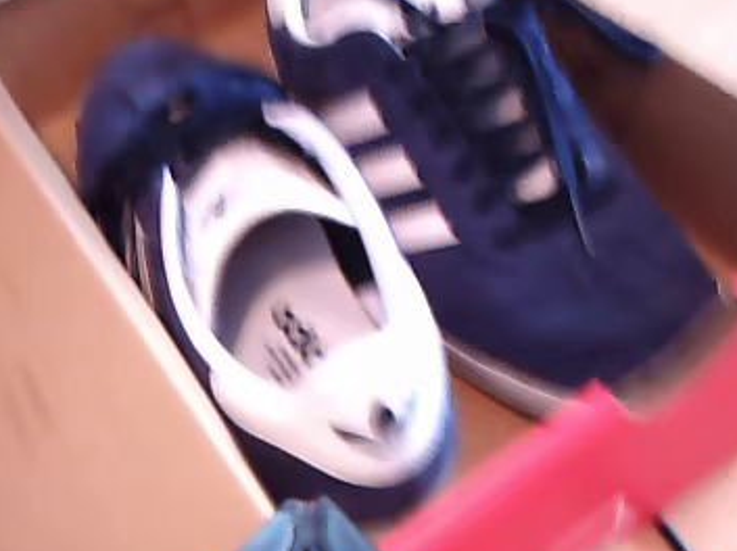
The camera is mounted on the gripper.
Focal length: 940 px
Input: The spot at 604,59 is how far from the camera? [m] Number only.
Output: 0.367
Input: The spot at 500,174 is how far from the camera? [m] Number only.
Output: 0.346
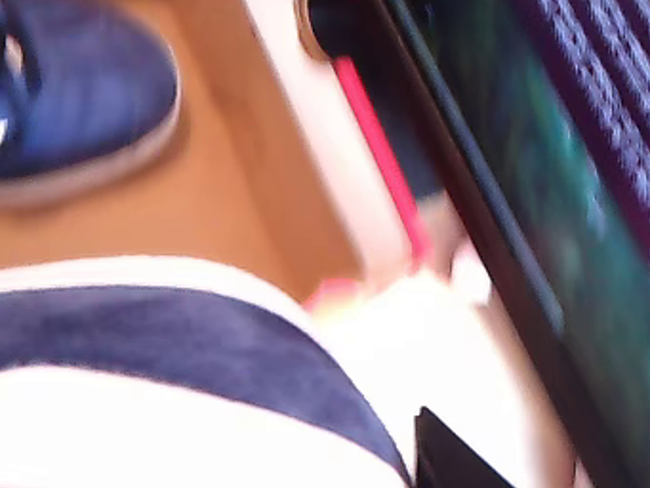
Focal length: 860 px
Input: The spot at 492,351 is how far from the camera? [m] Number only.
Output: 0.485
Input: The spot at 357,182 is how far from the camera? [m] Number only.
Output: 0.350
